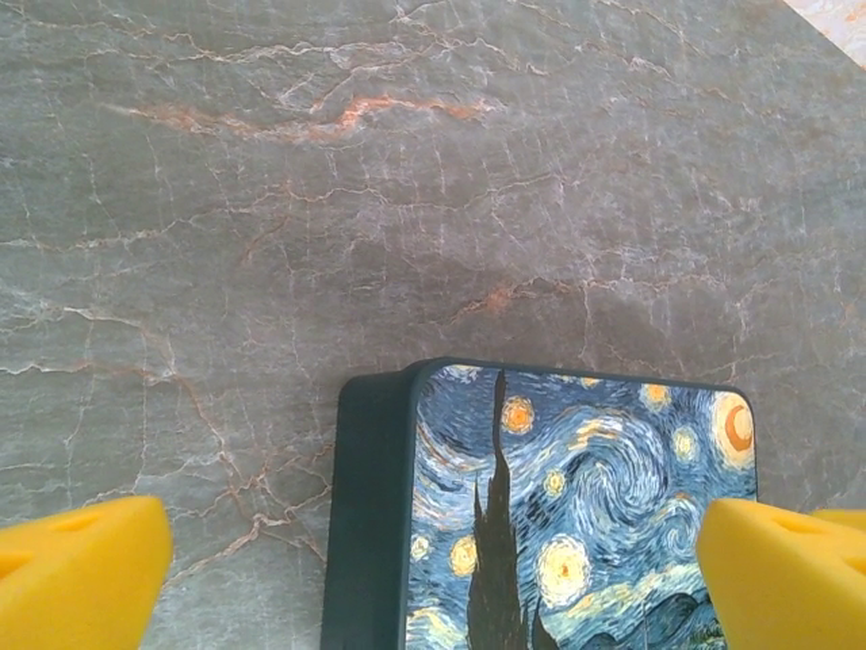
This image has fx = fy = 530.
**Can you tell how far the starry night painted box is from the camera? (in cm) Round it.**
About 17 centimetres.

